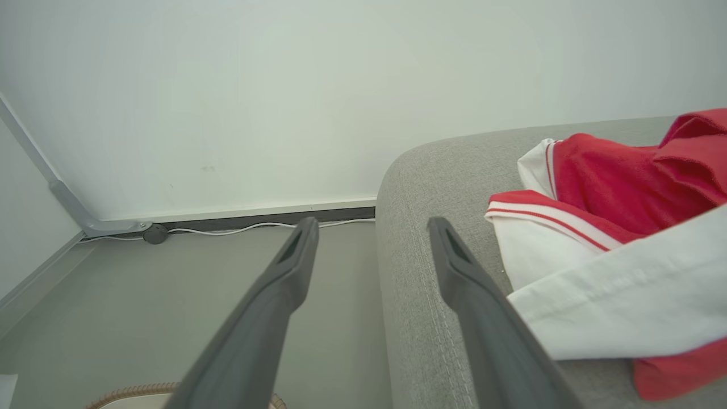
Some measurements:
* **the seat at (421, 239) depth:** 10.0 inches
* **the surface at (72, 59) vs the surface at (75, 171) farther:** the surface at (75, 171)
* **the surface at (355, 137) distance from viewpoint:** 26.4 inches
